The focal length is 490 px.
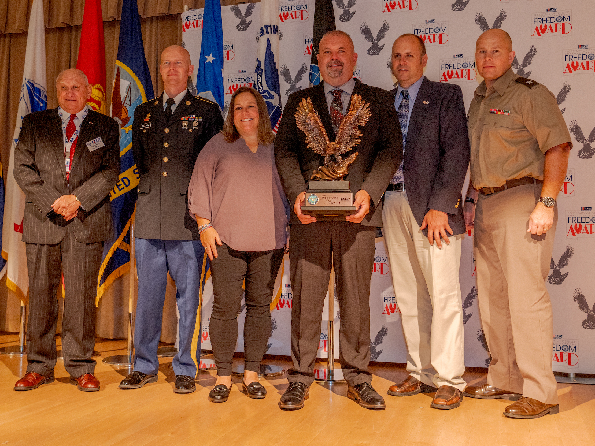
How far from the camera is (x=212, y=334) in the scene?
109 inches

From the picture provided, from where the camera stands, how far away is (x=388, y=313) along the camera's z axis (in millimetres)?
3711

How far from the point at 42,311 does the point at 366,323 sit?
1.95 metres

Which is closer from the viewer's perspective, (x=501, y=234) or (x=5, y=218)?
(x=501, y=234)

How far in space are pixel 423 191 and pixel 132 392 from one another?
80.1 inches

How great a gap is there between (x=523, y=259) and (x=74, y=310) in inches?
102

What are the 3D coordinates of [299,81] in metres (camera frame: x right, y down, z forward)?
(0.02, -1.14, 3.95)

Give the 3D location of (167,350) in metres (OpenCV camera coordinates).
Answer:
(-1.08, 1.06, 4.08)

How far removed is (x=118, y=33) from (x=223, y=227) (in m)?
3.07

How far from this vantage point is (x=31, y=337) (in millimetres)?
2967

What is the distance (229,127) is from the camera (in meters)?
2.80

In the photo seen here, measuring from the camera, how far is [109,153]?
3.12 metres

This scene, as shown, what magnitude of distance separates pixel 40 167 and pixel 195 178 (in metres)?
1.05

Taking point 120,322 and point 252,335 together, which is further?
point 120,322

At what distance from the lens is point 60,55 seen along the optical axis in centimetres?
494

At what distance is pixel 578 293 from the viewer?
3.41 m

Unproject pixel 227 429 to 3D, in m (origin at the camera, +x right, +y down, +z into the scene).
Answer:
(-0.32, 0.94, 2.23)

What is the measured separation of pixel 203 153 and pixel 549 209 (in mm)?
1860

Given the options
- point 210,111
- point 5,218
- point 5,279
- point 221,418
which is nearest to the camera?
point 221,418

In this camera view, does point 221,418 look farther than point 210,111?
No

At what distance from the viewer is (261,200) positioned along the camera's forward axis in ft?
9.08

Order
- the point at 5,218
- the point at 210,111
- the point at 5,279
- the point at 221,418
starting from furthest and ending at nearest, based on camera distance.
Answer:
the point at 5,279 → the point at 5,218 → the point at 210,111 → the point at 221,418

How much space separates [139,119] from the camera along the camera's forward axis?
10.3 ft
